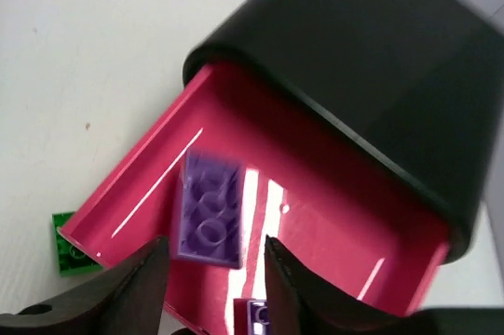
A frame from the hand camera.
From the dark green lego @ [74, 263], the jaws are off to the right as seen in the photo.
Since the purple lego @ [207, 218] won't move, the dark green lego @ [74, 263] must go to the right in the image to meet it.
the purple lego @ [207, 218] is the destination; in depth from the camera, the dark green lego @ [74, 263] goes closer
